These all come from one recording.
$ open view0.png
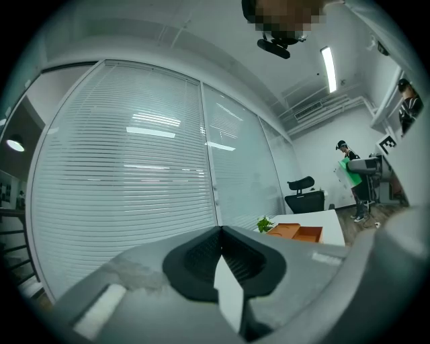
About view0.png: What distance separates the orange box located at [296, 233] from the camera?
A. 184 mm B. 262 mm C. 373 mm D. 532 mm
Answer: C
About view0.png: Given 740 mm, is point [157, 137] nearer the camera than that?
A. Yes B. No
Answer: A
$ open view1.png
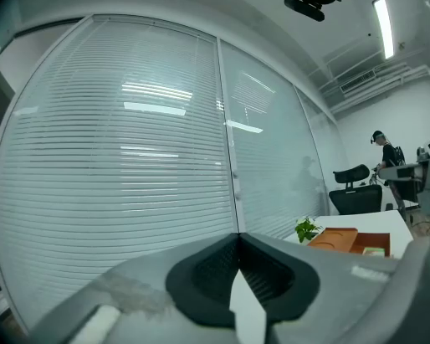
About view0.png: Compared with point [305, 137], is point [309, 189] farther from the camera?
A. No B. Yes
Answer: A
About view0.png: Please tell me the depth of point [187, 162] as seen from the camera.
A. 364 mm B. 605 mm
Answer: B
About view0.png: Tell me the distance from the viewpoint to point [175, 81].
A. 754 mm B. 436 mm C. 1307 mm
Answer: A
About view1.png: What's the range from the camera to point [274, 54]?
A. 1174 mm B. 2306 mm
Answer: A
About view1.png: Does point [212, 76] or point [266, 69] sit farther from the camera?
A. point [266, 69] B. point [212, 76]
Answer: A
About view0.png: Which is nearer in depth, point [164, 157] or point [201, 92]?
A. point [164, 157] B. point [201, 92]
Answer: A
